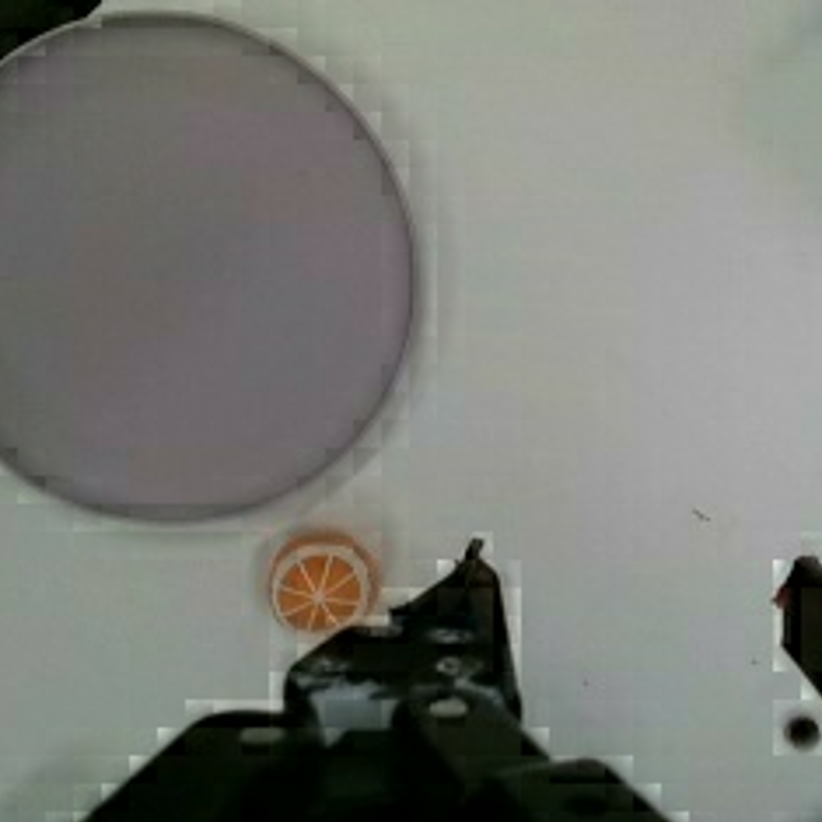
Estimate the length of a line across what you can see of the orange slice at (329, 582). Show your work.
Actual size: about 5.3 cm
Edge pixels: (267, 582), (379, 582)
Size in pixels = 379 - 267 = 112 px
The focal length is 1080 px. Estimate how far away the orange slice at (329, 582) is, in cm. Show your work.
Depth = focal length * actual size / size in pixels = 1080 * 5.3 / 112 = 51.1 cm
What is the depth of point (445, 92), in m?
0.52
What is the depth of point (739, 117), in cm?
52.5
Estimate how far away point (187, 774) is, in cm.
9.8
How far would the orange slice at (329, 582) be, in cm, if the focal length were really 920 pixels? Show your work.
Depth = focal length * actual size / size in pixels = 920 * 5.3 / 112 = 43.5 cm
